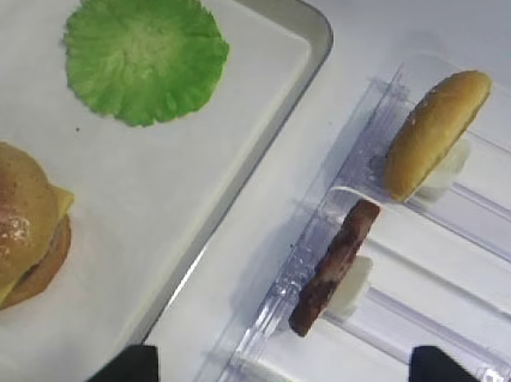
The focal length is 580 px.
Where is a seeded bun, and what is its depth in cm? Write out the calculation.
Position in the image: (438, 120)
Edges: (386, 187), (477, 71)
Span in the image = √((477 - 386)² + (187 - 71)²) = 147 px
Actual span ≈ 8.3 cm
Distance = focal length · actual span / span in the image = 580 · 8.3 / 147 = 32.7 cm
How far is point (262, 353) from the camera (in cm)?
38.6
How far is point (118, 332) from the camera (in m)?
0.380
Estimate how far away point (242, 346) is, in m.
0.386
